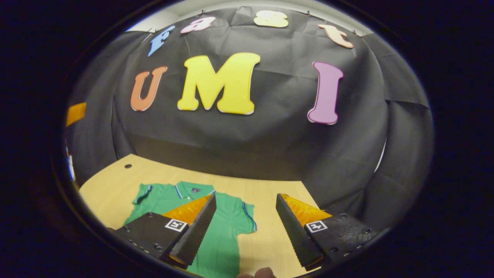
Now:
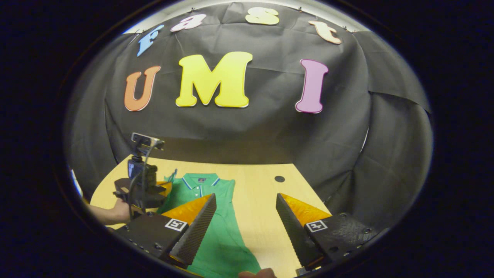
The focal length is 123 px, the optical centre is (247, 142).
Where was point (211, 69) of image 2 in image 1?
[216, 71]
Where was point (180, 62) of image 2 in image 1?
[185, 63]
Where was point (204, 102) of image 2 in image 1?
[206, 107]
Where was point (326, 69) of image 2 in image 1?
[341, 74]
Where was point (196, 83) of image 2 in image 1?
[199, 86]
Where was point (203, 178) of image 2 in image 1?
[197, 189]
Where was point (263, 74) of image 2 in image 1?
[272, 77]
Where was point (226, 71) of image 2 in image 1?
[231, 73]
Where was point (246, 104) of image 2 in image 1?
[251, 110]
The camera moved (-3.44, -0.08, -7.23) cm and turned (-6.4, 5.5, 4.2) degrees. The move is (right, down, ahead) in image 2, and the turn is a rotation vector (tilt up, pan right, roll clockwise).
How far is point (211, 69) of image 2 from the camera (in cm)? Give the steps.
Same point in image 1: (216, 71)
Lens distortion: too large to triangulate
Depth by eye ≈ 45.3 cm
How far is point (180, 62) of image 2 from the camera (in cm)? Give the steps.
Same point in image 1: (185, 63)
Lens distortion: too large to triangulate
Depth by eye ≈ 42.0 cm
